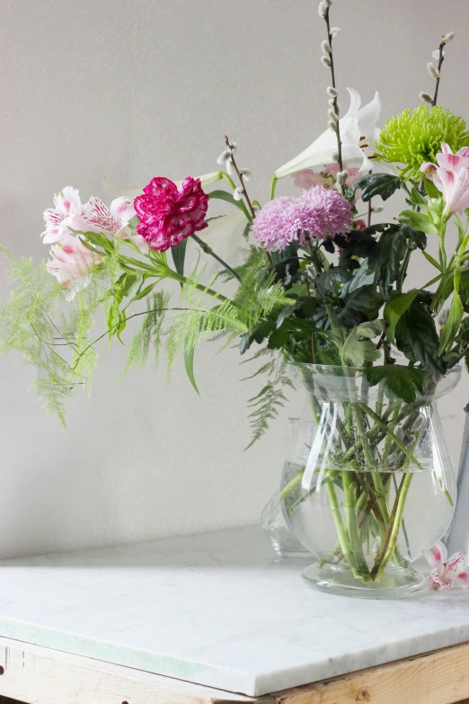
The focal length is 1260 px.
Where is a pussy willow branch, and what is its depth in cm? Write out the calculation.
Position in the image: (333, 86)
Endpoints: (328, 7), (342, 192)
Apparent size = sqrt((342 - 328)**2 + (192 - 7)**2) = 186 px
Real size ~ 19.6 cm
Depth = focal length * real size / apparent size = 1260 * 19.6 / 186 = 132.8 cm
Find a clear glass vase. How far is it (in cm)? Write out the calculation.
Position in the image: (367, 481)
Endpoints: (362, 369), (369, 596)
Apparent size = sqrt((369 - 362)**2 + (596 - 369)**2) = 227 px
Real size ~ 24.6 cm
Depth = focal length * real size / apparent size = 1260 * 24.6 / 227 = 136.5 cm
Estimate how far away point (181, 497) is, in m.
1.689
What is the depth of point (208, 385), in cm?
171.8
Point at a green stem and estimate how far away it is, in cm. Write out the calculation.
Position in the image: (354, 524)
Endpoints: (344, 469), (363, 581)
Apparent size = sqrt((363 - 344)**2 + (581 - 469)**2) = 114 px
Real size ~ 12.2 cm
Depth = focal length * real size / apparent size = 1260 * 12.2 / 114 = 134.8 cm
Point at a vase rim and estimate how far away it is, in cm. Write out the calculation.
Position in the image: (363, 369)
Endpoints: (289, 363), (460, 370)
Apparent size = sqrt((460 - 289)**2 + (370 - 363)**2) = 171 px
Real size ~ 18.5 cm
Depth = focal length * real size / apparent size = 1260 * 18.5 / 171 = 136.3 cm
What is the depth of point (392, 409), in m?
1.351
